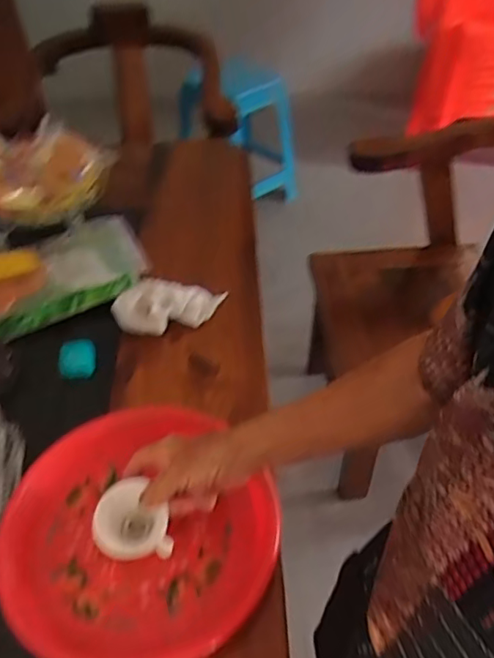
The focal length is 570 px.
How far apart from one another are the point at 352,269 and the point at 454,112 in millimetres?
1273

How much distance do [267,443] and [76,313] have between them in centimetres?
39.0

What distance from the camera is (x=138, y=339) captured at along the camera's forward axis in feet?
2.360

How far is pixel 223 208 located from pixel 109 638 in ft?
2.819

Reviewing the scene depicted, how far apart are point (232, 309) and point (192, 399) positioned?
15.9 cm

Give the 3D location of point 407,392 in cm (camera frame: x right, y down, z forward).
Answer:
(12.5, 5.0, 44.0)

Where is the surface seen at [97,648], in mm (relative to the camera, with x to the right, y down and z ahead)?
(-123, 263, 462)

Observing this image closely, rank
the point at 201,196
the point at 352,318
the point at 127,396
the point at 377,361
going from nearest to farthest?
the point at 377,361 → the point at 127,396 → the point at 201,196 → the point at 352,318

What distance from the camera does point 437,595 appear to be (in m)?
0.267

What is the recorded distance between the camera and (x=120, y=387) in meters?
0.700

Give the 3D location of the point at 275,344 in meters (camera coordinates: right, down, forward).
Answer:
(0.084, 0.045, 1.633)

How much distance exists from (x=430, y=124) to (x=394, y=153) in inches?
48.57

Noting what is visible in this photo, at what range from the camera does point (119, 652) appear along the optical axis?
1.506ft

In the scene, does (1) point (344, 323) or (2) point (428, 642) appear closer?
(2) point (428, 642)

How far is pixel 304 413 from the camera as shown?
18.60 inches

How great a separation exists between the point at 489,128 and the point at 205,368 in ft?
3.023

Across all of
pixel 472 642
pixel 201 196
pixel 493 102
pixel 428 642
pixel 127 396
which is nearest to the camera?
pixel 472 642

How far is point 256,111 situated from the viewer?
189.3cm

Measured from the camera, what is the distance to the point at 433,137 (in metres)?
1.186

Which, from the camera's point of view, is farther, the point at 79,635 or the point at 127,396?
the point at 127,396

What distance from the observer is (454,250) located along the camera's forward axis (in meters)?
1.414

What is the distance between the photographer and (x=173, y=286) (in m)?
0.719
